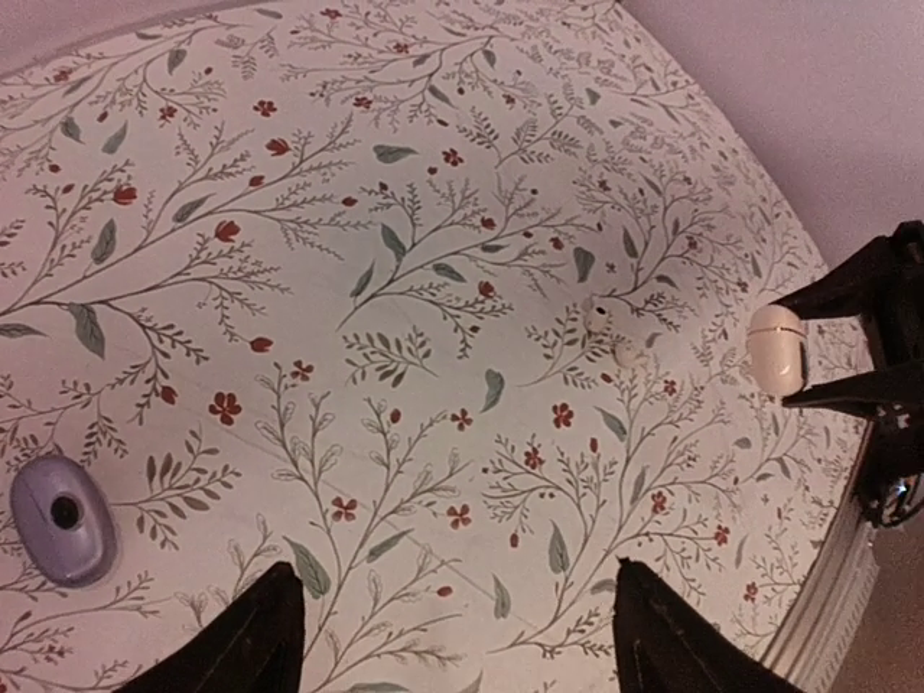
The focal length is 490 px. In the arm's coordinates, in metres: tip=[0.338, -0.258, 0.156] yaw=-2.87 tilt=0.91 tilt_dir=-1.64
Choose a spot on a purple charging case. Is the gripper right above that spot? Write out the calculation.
Purple charging case: pixel (62, 519)
Going straight down, the gripper lands at: (339, 554)
Error right in the picture ≈ -0.134 m
Error up in the picture ≈ 0.001 m
Picture right, in the arm's axes = (cos(yaw), sin(yaw)) = (cos(-2.87), sin(-2.87)) = (-0.963, -0.268)
Picture up, in the arm's axes = (-sin(yaw), cos(yaw)) = (0.268, -0.963)
Move = error right × picture right + error up × picture up = -0.134 × (-0.963, -0.268) + 0.001 × (0.268, -0.963) = (0.129, 0.035) m
New position = tip + move = (0.338, -0.258) + (0.129, 0.035) = (0.467, -0.223) m
Length of the move = √(0.129² + 0.035²) = 0.134 m
Lined up (within 0.02 m)? 0.134 ≥ 0.02, so no
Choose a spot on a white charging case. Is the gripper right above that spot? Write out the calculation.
White charging case: pixel (774, 332)
Going straight down, the gripper lands at: (339, 554)
Error right in the picture ≈ 0.162 m
Error up in the picture ≈ 0.090 m
Picture right, in the arm's axes = (cos(yaw), sin(yaw)) = (cos(-2.87), sin(-2.87)) = (-0.963, -0.268)
Picture up, in the arm's axes = (-sin(yaw), cos(yaw)) = (0.268, -0.963)
Move = error right × picture right + error up × picture up = 0.162 × (-0.963, -0.268) + 0.090 × (0.268, -0.963) = (-0.132, -0.130) m
New position = tip + move = (0.338, -0.258) + (-0.132, -0.130) = (0.206, -0.388) m
Length of the move = √((-0.132)² + (-0.130)²) = 0.185 m
Lined up (within 0.02 m)? 0.185 ≥ 0.02, so no
